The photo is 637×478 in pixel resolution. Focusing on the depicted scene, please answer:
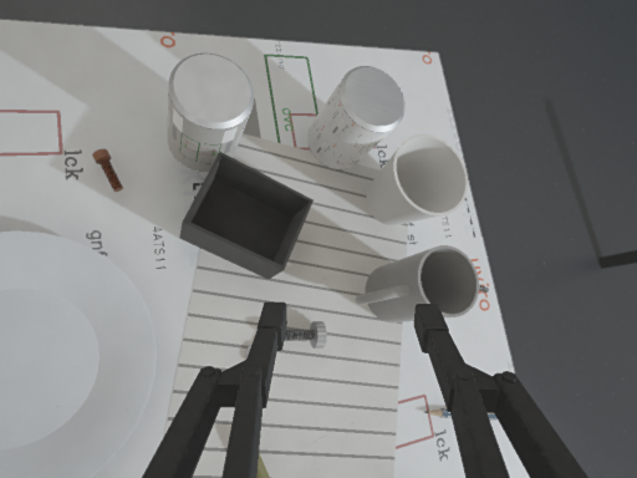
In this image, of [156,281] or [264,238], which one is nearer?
[156,281]

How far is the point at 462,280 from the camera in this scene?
44.2 centimetres

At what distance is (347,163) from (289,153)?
7.0 cm

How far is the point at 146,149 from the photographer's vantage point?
457 millimetres

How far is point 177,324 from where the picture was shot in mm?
429

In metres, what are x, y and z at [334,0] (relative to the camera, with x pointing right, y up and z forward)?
(0.057, 0.875, 1.582)

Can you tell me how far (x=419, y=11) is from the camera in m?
1.72

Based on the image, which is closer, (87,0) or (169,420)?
(169,420)

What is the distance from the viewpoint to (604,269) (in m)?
1.74

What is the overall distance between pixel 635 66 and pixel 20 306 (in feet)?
8.79

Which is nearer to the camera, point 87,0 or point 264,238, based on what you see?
point 264,238

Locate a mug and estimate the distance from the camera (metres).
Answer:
(438, 279), 0.478 metres

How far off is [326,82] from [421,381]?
1.266 ft

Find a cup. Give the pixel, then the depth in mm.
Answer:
[421,181], 528 mm

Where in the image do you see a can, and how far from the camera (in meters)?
[207, 108], 0.372 meters

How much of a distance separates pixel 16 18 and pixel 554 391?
6.728 feet

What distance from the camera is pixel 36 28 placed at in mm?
447

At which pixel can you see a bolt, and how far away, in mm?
[311, 335], 452 mm

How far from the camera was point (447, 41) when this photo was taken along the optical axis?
1.73 m

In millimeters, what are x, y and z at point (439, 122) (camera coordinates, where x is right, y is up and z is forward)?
(169, 162, 601)

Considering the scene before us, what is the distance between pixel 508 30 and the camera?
1867 millimetres

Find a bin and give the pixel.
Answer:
[245, 217]
